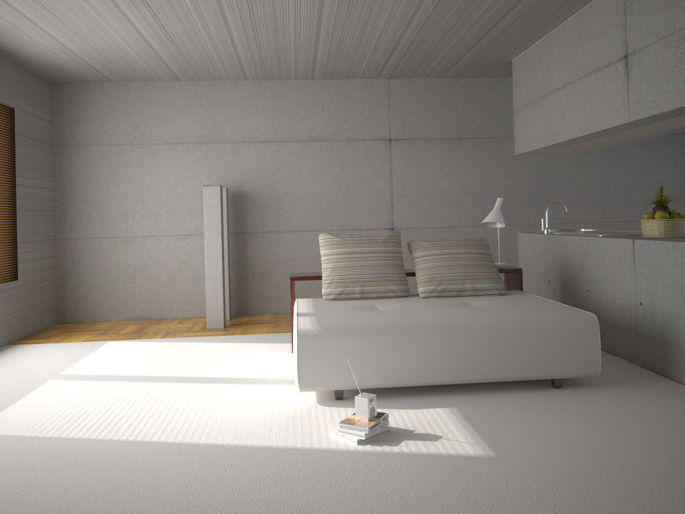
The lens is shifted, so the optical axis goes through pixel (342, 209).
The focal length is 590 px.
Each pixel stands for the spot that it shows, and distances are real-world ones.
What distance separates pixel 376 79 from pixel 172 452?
5.94 metres

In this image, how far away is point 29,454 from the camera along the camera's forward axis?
327 centimetres

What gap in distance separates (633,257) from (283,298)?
452 cm

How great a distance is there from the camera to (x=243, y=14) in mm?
5411

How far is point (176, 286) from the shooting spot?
25.7 ft

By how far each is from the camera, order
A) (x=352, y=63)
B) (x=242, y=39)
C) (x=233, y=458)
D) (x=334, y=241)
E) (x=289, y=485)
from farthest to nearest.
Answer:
(x=352, y=63) > (x=242, y=39) > (x=334, y=241) > (x=233, y=458) > (x=289, y=485)

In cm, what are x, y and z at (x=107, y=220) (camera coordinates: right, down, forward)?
(-309, 14, 777)

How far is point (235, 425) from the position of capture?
3631 millimetres

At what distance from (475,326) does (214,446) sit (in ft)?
6.18

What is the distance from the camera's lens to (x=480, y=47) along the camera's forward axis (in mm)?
6695

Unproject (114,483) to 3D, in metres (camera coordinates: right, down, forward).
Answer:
(-1.11, 1.33, 2.86)

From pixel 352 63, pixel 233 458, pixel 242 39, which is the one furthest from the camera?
pixel 352 63

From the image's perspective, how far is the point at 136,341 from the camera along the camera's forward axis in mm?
6314

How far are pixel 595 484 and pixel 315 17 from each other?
441cm

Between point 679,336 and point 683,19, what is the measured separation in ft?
7.33

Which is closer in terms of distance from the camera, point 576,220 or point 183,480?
point 183,480

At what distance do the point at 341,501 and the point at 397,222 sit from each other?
5.62 m

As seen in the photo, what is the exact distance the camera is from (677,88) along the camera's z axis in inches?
165

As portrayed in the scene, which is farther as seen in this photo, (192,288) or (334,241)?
(192,288)

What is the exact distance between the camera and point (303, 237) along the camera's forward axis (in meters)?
7.97

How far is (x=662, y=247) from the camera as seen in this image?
14.5ft

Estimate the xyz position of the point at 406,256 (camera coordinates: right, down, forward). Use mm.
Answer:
(872, 641, 8076)
